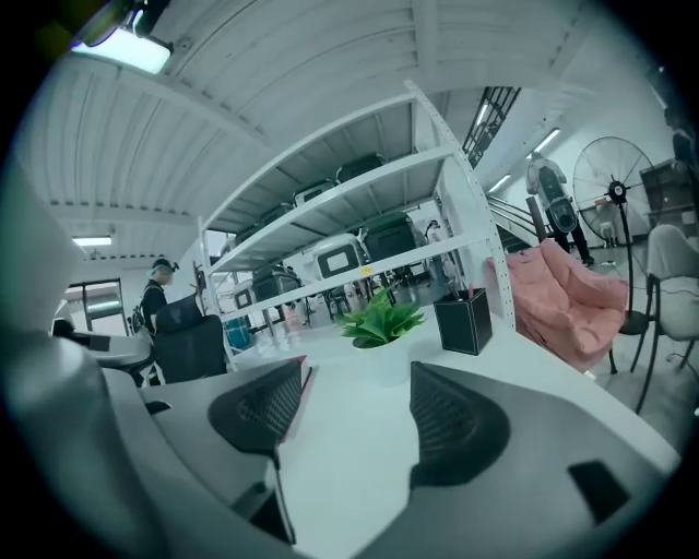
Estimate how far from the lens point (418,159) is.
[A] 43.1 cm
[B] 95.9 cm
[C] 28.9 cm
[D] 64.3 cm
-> D
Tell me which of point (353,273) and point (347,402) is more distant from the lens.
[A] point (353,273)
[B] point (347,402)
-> A
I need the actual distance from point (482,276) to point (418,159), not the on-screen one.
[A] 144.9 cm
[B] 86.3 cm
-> B
